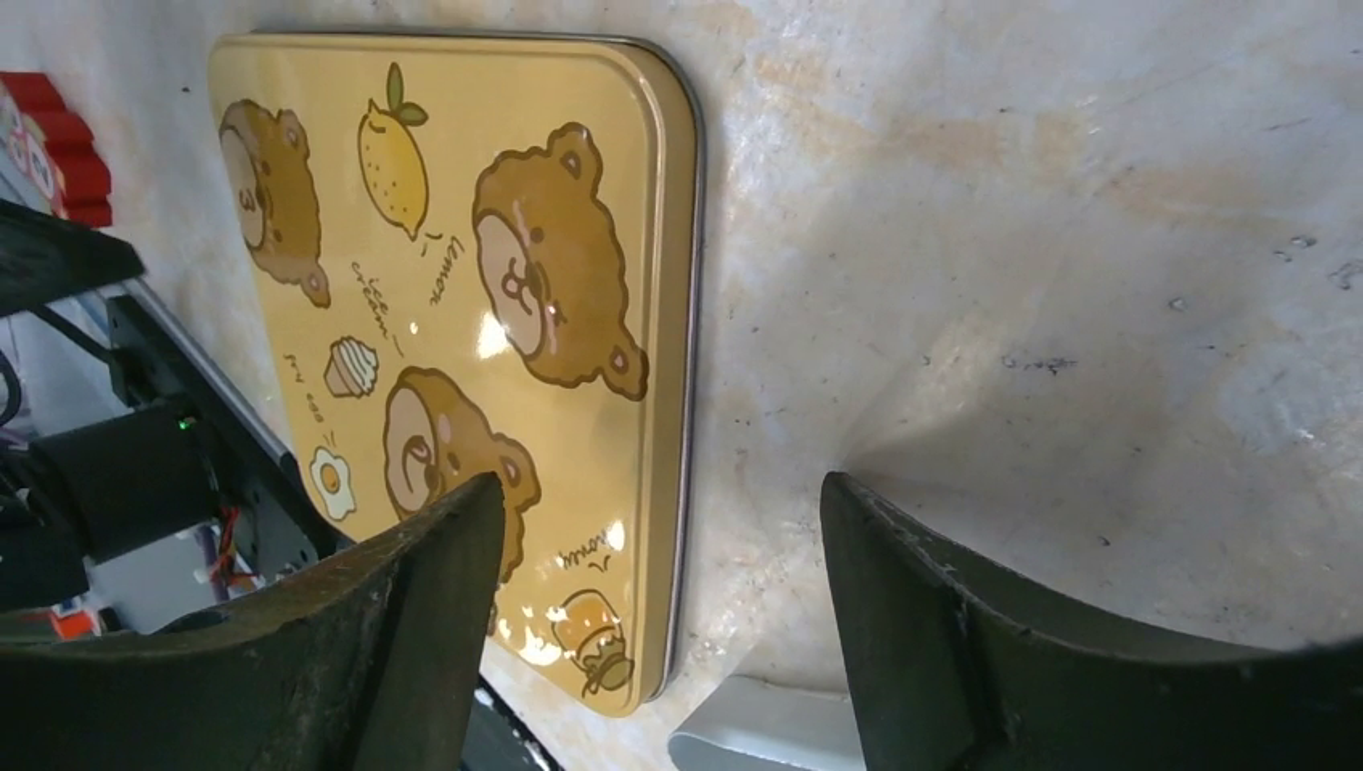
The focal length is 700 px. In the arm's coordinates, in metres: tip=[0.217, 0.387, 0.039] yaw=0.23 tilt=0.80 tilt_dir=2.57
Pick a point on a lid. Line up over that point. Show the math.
Lid: at (462, 169)
Going straight down, the gripper lands at: (722, 450)
Error right in the image ≈ -0.066 m
Error up in the image ≈ 0.064 m
Image right, in the arm's axes = (cos(yaw), sin(yaw)) = (cos(0.23), sin(0.23)) = (0.974, 0.228)
Image up, in the arm's axes = (-sin(yaw), cos(yaw)) = (-0.228, 0.974)
Move = error right × image right + error up × image up = -0.066 × (0.974, 0.228) + 0.064 × (-0.228, 0.974) = (-0.079, 0.047) m
Goal = tip + move = (0.217, 0.387) + (-0.079, 0.047) = (0.138, 0.434) m
Length of the move = √((-0.079)² + 0.047²) = 0.092 m
Lined up to begin with (within 0.02 m)? 0.092 ≥ 0.02, so no
